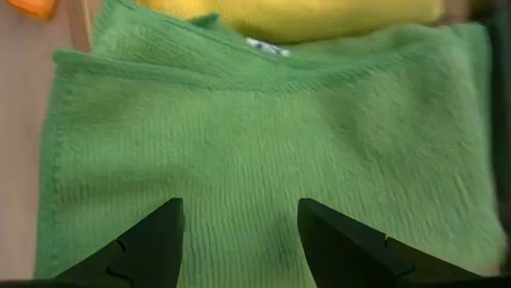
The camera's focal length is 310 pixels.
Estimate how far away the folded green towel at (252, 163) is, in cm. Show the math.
True span ≈ 20.0 cm
Edges: (42, 142), (493, 188)
Span in the image = sqrt((493 - 42)^2 + (188 - 142)^2) = 453 px
Distance from the camera = focal length * true span / span in the image = 310 * 20.0 / 453 = 13.7 cm
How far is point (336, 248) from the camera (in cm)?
8.2
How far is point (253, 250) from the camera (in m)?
0.130
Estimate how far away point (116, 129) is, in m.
0.144
